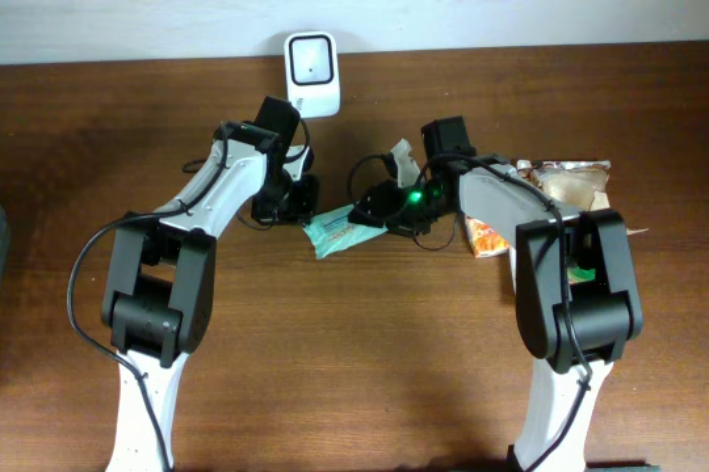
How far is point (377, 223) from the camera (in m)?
0.87
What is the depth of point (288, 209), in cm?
86.3
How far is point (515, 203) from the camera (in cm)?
60.7
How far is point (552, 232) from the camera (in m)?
0.53
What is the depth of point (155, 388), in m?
0.60
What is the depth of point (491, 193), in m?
0.65
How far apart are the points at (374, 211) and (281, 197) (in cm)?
14.1
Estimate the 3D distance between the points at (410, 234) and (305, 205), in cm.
16.7
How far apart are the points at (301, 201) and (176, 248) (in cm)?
31.9
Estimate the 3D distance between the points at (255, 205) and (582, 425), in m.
0.52
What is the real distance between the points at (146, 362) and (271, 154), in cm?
27.7
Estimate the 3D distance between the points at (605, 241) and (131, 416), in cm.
49.0
